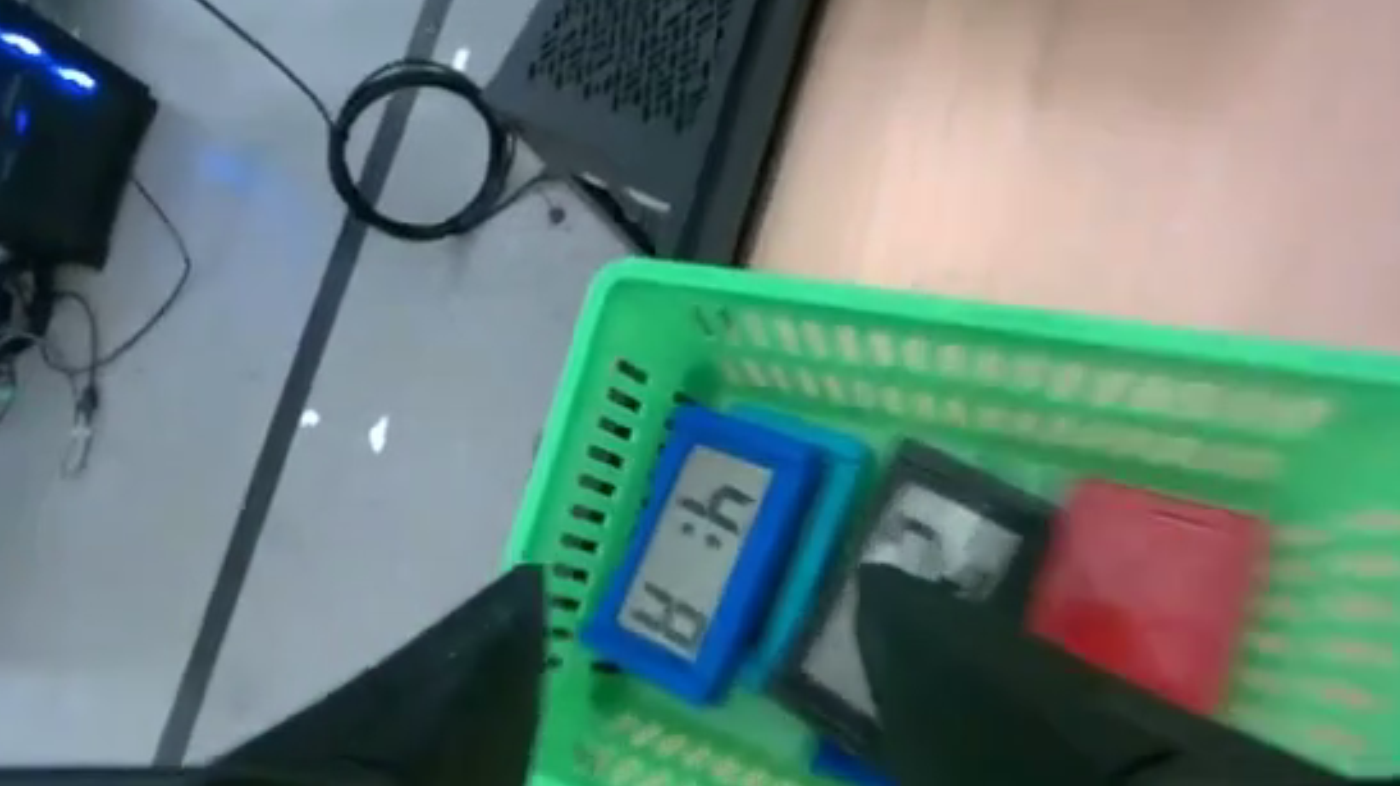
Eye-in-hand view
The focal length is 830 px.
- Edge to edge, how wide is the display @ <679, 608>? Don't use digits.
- Three centimetres
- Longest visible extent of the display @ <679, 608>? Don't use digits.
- Six centimetres
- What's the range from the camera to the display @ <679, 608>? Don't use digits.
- Eighteen centimetres
